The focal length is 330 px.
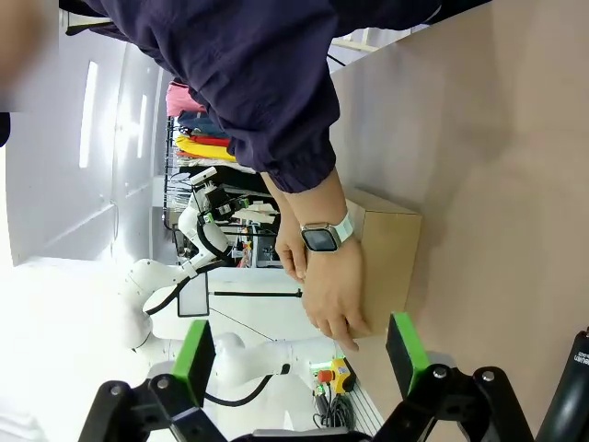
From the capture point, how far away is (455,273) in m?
0.35

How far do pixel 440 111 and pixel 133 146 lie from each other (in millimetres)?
5208

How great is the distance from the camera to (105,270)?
1.90 metres

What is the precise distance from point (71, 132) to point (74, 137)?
0.10 meters

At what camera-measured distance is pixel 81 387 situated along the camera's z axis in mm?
1555

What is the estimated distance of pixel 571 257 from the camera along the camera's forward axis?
197mm

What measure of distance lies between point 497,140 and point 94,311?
2034mm

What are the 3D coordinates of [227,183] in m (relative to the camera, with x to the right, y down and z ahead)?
(-0.412, -0.275, 2.014)

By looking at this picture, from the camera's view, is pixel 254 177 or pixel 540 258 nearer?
pixel 540 258

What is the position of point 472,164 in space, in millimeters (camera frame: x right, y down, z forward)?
(190, -69, 318)

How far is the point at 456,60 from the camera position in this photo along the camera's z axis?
1.083 feet

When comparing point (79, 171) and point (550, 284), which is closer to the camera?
point (550, 284)

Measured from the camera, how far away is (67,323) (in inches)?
62.77

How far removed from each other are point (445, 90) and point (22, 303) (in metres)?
2.25

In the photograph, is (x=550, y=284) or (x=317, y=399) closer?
(x=550, y=284)

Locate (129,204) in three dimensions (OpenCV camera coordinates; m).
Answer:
(-2.537, -0.362, 4.687)

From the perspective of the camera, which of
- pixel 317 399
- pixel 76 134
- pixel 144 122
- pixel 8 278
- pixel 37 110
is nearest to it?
pixel 317 399

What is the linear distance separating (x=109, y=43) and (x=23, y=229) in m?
2.42

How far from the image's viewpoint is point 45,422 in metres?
1.43

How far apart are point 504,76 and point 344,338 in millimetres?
372

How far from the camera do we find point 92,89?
2818 mm

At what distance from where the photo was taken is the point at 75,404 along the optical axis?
152.1 centimetres

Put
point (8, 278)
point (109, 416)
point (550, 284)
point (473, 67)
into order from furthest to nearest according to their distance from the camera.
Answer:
point (8, 278) → point (473, 67) → point (550, 284) → point (109, 416)
